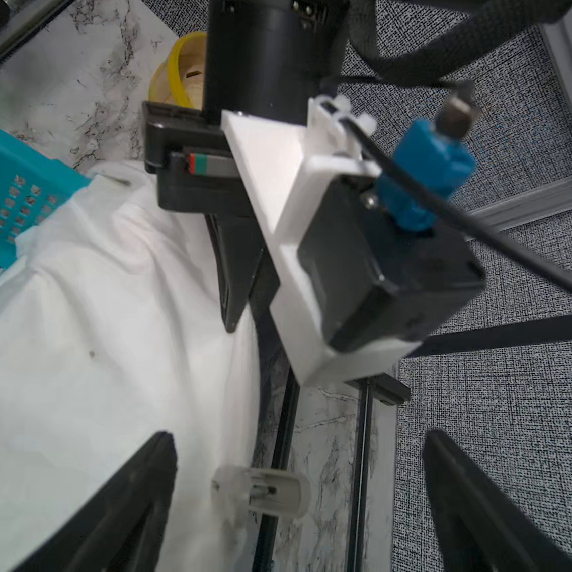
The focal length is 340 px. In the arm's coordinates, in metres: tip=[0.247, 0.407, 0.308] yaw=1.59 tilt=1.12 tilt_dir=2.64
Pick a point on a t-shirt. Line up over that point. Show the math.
T-shirt: at (67, 359)
Spot straight below the gripper: (184, 444)
Gap right in the image ≈ -0.041 m
Gap up in the image ≈ 0.031 m
Image right, in the arm's axes = (cos(yaw), sin(yaw)) = (cos(1.59), sin(1.59)) = (-0.019, 1.000)
Image up, in the arm's axes = (-sin(yaw), cos(yaw)) = (-1.000, -0.019)
Move = gap right × image right + gap up × image up = -0.041 × (-0.019, 1.000) + 0.031 × (-1.000, -0.019) = (-0.030, -0.042) m
Target = tip + move = (0.247, 0.407) + (-0.030, -0.042) = (0.217, 0.365) m
Distance to move = √((-0.030)² + (-0.042)²) = 0.052 m
Lined up before moving (within 0.02 m)? 0.052 ≥ 0.02, so no
